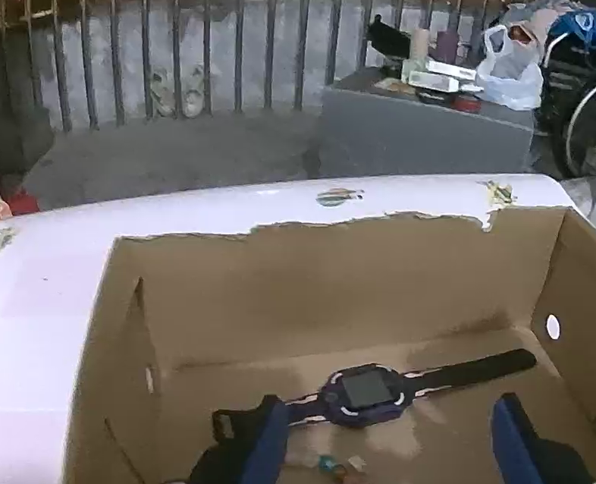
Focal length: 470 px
I want to know how far the surface at x=72, y=419 is from the camera. Round it.
Answer:
15 cm
From where this photo was taken, how far away is the surface at x=381, y=123? Round it.
Answer:
115 cm
The surface at x=375, y=272 or the surface at x=287, y=138: which one is farther away from the camera?
Answer:
The surface at x=287, y=138
Depth of the surface at x=578, y=141 from the viewer? Round it.
Answer:
151 cm
Estimate the camera's range to the surface at x=183, y=84. Round it.
Answer:
210 cm
How far apart are the surface at x=287, y=138 and the surface at x=375, y=272 in real space, point to point? Round it.
Answer:
172 cm
Depth reading at the surface at x=509, y=435? Round it.
Answer:
9 cm
